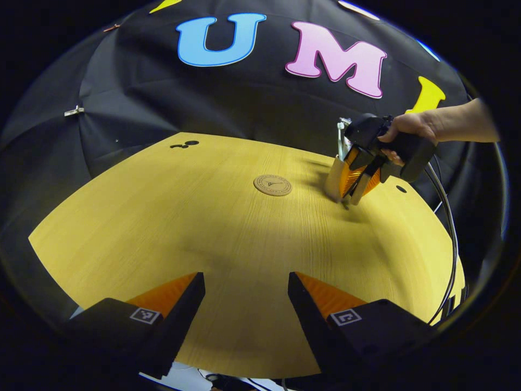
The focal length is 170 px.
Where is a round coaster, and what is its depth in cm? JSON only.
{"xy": [272, 185], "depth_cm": 39.7}
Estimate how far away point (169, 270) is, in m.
0.189
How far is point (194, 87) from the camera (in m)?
0.497
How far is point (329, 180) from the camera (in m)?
0.376
